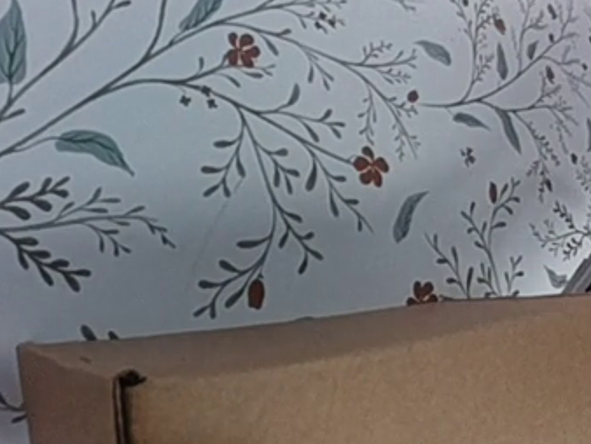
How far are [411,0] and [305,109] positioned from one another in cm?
10.1

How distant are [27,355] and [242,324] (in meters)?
0.08

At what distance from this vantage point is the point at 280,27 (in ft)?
0.76

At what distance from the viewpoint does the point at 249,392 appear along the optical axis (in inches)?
3.90

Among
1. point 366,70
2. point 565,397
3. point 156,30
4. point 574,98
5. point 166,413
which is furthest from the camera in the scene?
point 574,98

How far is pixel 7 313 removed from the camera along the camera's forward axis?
0.16 meters

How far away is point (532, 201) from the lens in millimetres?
323

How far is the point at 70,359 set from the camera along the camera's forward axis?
122 millimetres

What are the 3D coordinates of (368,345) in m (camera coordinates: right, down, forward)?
(0.015, 0.026, 0.123)

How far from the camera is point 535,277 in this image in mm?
316

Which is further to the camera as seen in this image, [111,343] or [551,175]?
[551,175]

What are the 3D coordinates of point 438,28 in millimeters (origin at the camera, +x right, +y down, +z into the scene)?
(75, -100, 294)

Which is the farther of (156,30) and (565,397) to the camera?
(156,30)

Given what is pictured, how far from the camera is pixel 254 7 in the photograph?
22.6 cm

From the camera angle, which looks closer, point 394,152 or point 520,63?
point 394,152

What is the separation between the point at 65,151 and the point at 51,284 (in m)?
0.04

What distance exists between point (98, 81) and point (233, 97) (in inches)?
2.03

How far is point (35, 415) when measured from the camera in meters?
0.14

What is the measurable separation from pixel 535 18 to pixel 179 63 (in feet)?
0.88

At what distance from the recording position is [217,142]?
20.9 cm

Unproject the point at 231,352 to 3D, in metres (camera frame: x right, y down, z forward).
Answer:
(-0.014, 0.028, 0.127)

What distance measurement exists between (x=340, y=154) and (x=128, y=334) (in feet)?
0.37

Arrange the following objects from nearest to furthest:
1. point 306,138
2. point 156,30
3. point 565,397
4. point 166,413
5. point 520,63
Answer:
point 166,413 → point 565,397 → point 156,30 → point 306,138 → point 520,63
